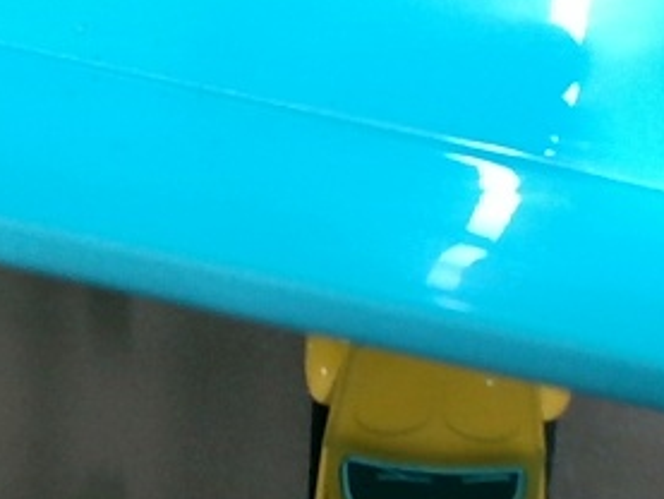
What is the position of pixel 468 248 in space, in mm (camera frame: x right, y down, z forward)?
(16, 0, 110)

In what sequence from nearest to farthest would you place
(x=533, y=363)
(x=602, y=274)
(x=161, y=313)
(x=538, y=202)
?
(x=533, y=363) → (x=602, y=274) → (x=538, y=202) → (x=161, y=313)

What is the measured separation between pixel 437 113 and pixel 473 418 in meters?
0.055

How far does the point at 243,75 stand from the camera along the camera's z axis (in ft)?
0.563

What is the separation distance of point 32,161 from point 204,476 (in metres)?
0.104

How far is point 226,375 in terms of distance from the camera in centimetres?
18.8

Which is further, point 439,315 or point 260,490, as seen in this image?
point 260,490

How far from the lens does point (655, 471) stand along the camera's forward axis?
18.2cm

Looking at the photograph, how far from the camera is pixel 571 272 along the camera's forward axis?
0.356ft

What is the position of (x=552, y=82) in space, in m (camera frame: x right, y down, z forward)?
(0.040, -0.030, 0.166)

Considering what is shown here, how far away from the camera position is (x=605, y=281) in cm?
10.8

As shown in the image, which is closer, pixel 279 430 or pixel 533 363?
pixel 533 363

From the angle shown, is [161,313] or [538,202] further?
[161,313]

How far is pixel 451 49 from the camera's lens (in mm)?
167

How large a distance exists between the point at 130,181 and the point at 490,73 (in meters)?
0.084

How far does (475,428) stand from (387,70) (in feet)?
0.215

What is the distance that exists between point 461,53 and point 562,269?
70 millimetres

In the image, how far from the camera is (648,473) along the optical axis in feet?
0.598

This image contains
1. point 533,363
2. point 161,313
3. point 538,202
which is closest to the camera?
point 533,363

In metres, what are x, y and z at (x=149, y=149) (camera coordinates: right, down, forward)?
(-0.023, -0.013, 0.121)

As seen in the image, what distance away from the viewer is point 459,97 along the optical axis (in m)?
0.168

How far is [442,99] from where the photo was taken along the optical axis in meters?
0.168
